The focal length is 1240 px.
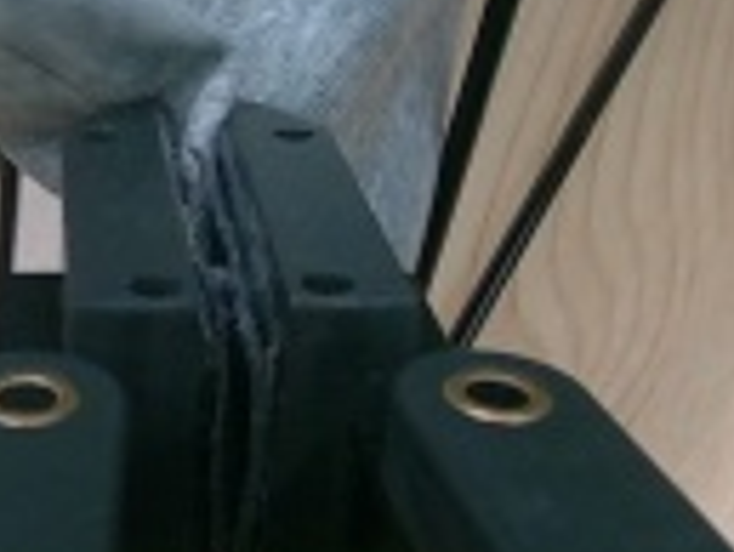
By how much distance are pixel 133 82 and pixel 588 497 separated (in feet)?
0.24

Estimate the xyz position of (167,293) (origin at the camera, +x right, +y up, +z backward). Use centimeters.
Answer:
(-1.4, -0.1, -8.8)

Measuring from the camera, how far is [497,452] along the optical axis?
0.244 feet

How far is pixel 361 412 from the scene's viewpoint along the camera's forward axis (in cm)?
8.7

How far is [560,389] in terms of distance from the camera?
8.1 centimetres

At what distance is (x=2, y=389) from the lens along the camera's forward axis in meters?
0.08

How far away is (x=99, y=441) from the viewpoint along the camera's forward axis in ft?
0.23

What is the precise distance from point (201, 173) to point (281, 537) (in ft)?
0.14

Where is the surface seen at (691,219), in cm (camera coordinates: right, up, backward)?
(5.4, 1.0, -22.8)

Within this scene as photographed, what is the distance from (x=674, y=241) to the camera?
22.6 cm

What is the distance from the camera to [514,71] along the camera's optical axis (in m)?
0.24

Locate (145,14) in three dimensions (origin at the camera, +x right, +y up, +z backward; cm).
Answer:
(-2.2, 2.7, -12.3)

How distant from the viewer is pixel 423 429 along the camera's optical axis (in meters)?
0.08

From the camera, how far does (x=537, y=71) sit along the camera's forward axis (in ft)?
0.79

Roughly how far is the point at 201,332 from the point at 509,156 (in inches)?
6.00

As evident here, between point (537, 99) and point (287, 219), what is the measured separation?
0.15 metres
